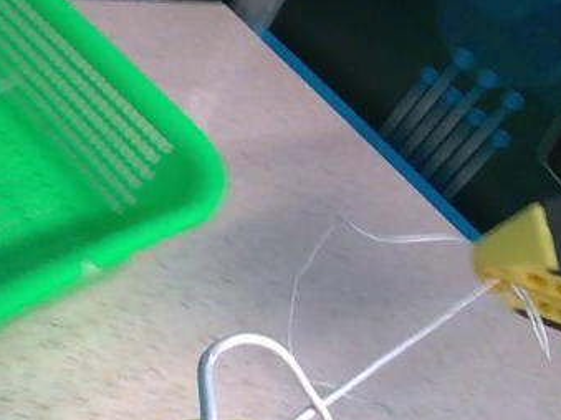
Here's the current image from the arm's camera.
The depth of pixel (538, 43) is 70.5 centimetres.
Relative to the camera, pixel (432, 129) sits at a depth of 79.3 centimetres.
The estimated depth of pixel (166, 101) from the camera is 43.3 centimetres.
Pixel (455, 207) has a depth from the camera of 79.2 centimetres.
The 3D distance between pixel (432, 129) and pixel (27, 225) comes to 52.5 centimetres.
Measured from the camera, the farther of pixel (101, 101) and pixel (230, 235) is pixel (230, 235).
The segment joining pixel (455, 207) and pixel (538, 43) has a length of 20.1 centimetres.
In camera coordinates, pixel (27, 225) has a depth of 41.5 centimetres.
